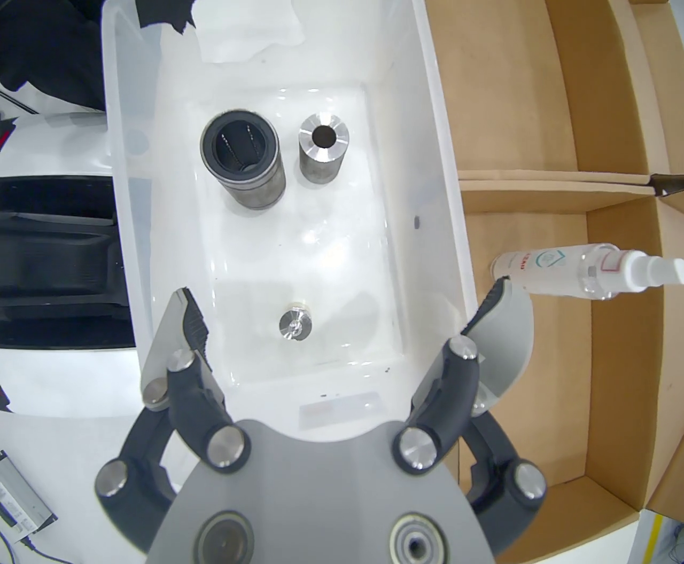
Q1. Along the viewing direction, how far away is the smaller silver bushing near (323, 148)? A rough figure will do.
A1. Roughly 20 centimetres.

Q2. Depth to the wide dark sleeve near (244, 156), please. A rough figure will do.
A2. Somewhere near 20 centimetres.

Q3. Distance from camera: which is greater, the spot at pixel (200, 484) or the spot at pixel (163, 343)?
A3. It's the spot at pixel (163, 343).

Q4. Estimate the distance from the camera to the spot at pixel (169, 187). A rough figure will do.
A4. The depth is 22 centimetres.

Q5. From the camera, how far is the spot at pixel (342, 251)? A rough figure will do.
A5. 24 centimetres from the camera.

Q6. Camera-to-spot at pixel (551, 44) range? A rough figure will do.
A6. 26 centimetres, roughly.

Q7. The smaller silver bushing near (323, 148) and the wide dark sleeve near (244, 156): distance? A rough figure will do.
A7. Straight line: 6 centimetres.

